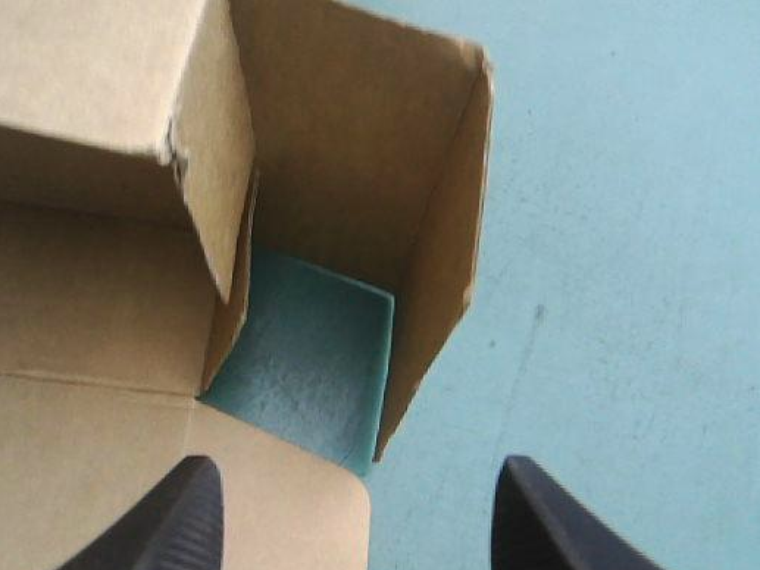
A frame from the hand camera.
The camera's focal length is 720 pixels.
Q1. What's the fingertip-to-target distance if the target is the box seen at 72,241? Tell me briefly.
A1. About 33.1 centimetres from the box seen at 72,241.

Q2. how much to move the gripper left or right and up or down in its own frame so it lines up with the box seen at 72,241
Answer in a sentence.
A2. Move the gripper 15.5 centimetres to the left and 3.1 centimetres down.

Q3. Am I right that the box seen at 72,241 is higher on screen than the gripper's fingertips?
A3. Yes.

